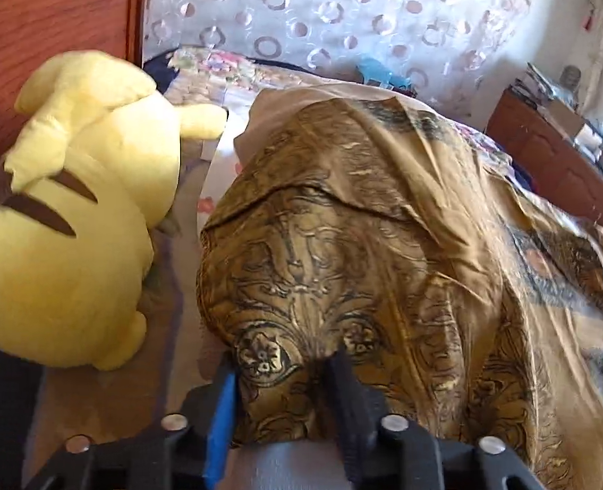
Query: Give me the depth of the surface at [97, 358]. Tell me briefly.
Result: From where the picture was taken, the surface at [97, 358] is about 279 millimetres away.
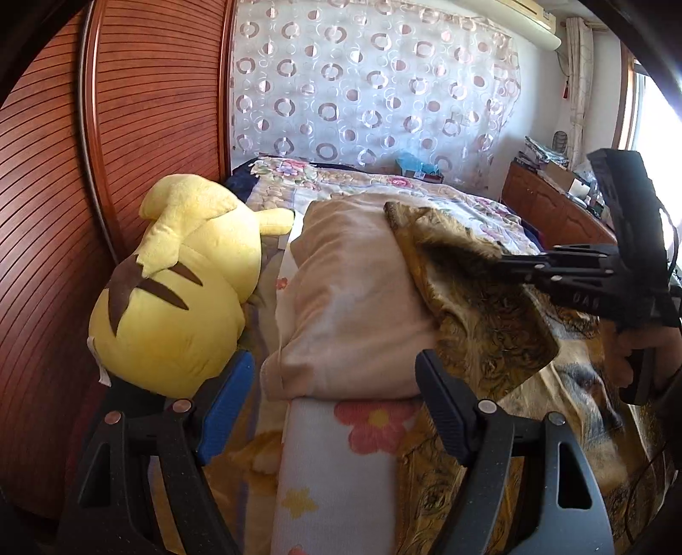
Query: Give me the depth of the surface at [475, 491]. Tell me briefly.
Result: From where the picture was taken, the surface at [475, 491] is about 40 millimetres away.
